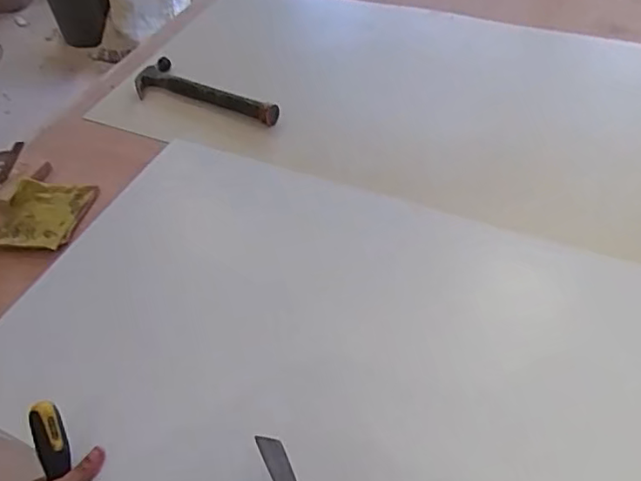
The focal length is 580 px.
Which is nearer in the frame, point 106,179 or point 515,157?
point 106,179

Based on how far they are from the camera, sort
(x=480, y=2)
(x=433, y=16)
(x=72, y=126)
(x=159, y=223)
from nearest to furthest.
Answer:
(x=159, y=223)
(x=72, y=126)
(x=433, y=16)
(x=480, y=2)

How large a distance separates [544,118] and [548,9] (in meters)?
0.329

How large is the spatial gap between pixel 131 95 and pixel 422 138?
56.4 cm

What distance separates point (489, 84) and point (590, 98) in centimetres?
18.3

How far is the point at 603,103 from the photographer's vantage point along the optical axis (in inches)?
42.27

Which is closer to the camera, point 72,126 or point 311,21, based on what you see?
point 72,126

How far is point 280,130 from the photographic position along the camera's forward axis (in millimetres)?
981

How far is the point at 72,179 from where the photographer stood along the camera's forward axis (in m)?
0.952

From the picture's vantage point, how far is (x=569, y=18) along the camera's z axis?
4.132 feet

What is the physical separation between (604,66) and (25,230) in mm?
1017

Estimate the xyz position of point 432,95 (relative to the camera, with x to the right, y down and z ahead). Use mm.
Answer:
(219, -284, 1145)

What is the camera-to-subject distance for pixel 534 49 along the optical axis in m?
1.090

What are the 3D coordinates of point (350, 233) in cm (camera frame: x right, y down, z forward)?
(4.1, -0.9, 80.2)

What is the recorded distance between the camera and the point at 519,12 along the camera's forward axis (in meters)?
1.288

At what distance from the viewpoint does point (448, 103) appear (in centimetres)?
113.3

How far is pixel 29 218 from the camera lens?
86.4 cm

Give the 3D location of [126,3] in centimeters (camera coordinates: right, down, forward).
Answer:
(-69.9, -85.3, 210.9)

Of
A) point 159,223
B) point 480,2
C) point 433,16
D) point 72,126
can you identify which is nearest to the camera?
point 159,223

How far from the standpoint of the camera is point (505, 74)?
1.097 m

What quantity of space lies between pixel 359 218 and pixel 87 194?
41.4cm

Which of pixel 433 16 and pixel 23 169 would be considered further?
pixel 433 16

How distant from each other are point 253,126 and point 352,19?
1.201 feet
